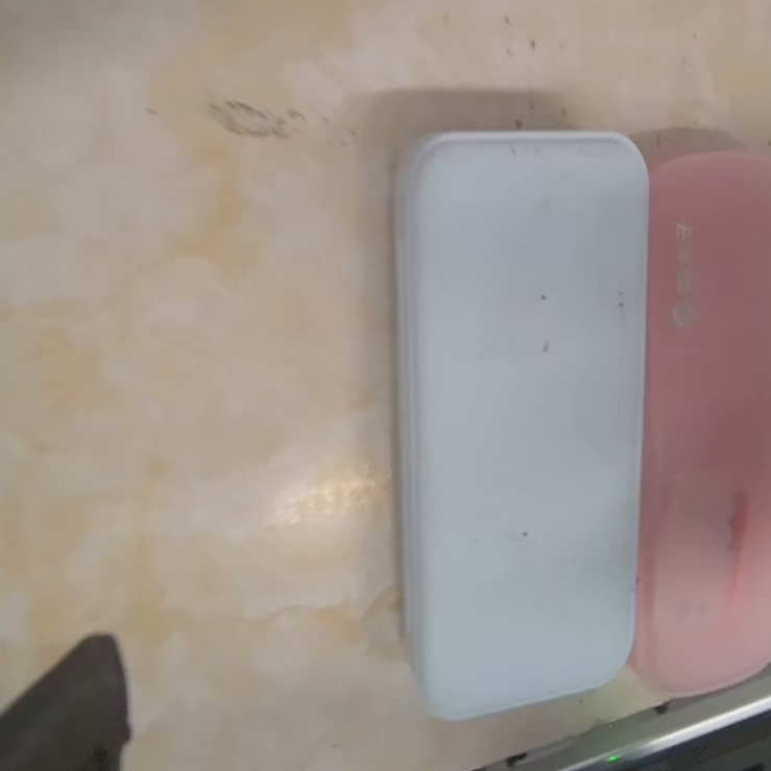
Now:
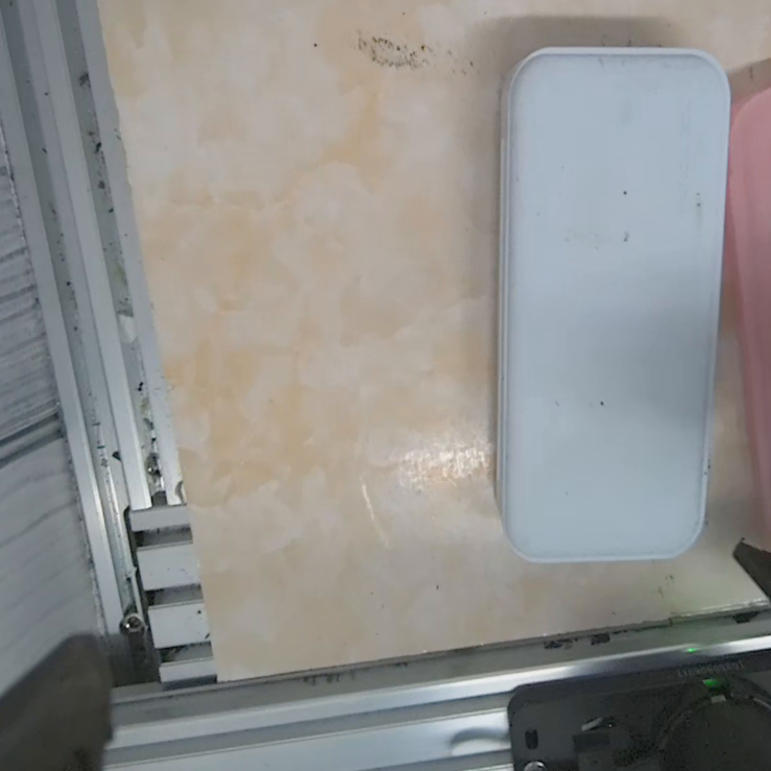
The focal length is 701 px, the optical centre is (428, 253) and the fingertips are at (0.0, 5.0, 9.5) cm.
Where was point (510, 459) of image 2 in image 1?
[423, 606]
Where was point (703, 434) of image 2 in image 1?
[629, 552]
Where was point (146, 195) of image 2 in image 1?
out of view
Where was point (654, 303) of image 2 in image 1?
[579, 416]
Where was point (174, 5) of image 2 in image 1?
out of view
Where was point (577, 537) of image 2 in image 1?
[498, 684]
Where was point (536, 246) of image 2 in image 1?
[444, 360]
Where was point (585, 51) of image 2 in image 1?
[494, 137]
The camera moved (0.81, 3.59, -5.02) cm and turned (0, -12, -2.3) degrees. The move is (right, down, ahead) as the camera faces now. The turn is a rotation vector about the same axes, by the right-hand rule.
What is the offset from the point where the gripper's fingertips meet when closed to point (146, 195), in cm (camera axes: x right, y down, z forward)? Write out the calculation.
Match in image 1: out of view, so can't triangulate
Depth by eye ≈ 30.3 cm
Right of the camera ≈ -12.2 cm
Down from the camera ≈ -2.3 cm
Offset = (right, down, depth) - fingertips = (-12.2, -2.3, 30.3) - (0.0, 5.0, 9.5) = (-12.2, -7.3, 20.8) cm
Would the fingertips close on that exact spot? no
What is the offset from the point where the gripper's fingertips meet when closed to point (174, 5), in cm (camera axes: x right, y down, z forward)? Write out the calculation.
Match in image 1: out of view, so can't triangulate
Depth by eye ≈ 29.1 cm
Right of the camera ≈ -10.6 cm
Down from the camera ≈ -9.7 cm
Offset = (right, down, depth) - fingertips = (-10.6, -9.7, 29.1) - (0.0, 5.0, 9.5) = (-10.6, -14.7, 19.6) cm
Would the fingertips close on that exact spot? no
